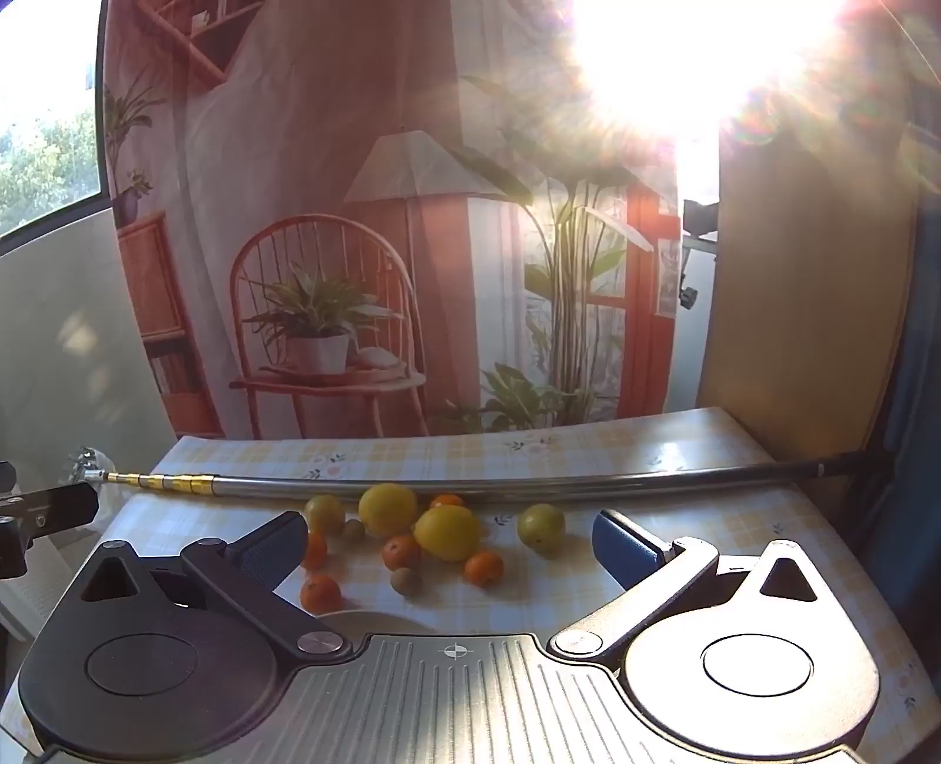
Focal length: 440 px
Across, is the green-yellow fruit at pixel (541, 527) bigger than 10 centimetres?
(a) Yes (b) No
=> (b)
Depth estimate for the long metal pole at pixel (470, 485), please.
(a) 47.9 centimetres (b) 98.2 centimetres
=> (a)
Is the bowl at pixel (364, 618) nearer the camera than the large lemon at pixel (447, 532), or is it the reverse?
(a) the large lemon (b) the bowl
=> (b)
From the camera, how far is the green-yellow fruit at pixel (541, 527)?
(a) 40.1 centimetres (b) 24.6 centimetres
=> (a)
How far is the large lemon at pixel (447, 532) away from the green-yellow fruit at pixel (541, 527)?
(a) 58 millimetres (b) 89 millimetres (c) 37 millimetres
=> (b)
